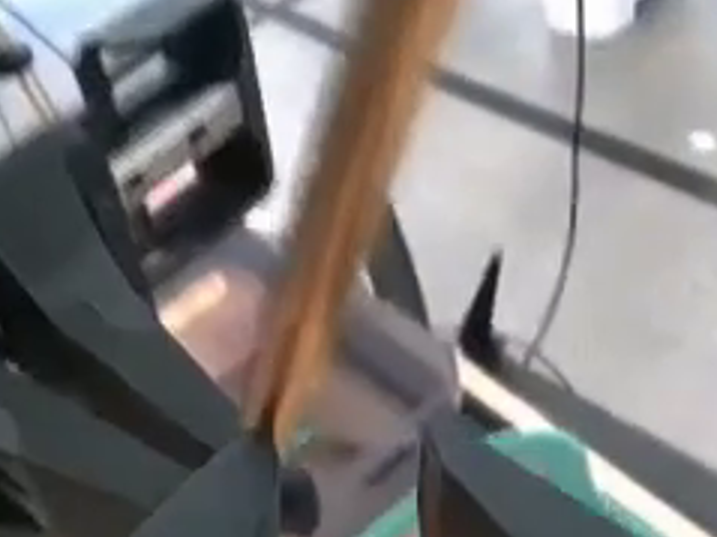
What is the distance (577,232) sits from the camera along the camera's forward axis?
74.81 inches

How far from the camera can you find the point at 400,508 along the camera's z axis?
1.410 feet

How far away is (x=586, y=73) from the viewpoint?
229.1 centimetres

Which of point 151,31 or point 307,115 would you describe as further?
point 307,115

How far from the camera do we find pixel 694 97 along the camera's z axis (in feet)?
6.948

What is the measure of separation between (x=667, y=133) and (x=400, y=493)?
1693mm

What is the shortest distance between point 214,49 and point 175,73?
0.011 metres

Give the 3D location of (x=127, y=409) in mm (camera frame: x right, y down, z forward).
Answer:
(-36, 22, 147)

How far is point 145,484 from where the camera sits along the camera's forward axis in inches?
5.28

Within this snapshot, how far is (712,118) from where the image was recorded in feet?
6.734

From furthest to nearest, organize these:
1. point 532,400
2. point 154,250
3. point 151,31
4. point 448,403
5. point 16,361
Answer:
point 532,400 → point 448,403 → point 154,250 → point 151,31 → point 16,361

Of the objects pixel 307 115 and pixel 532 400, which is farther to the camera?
pixel 307 115

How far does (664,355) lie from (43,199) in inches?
62.09

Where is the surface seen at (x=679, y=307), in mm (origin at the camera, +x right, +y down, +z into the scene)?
(538, 67, 1704)

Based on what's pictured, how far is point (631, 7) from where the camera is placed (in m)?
2.402

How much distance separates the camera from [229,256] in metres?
0.692

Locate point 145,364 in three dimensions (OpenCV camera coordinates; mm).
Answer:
(-33, 15, 146)

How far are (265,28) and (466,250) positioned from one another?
124.2 centimetres

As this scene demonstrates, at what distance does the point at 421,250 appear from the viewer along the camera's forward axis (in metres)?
1.979

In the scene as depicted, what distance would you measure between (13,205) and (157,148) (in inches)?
1.98

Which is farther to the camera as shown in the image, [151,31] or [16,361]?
[151,31]

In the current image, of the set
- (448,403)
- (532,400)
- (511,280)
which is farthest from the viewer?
(511,280)

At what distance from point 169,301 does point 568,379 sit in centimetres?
108.1
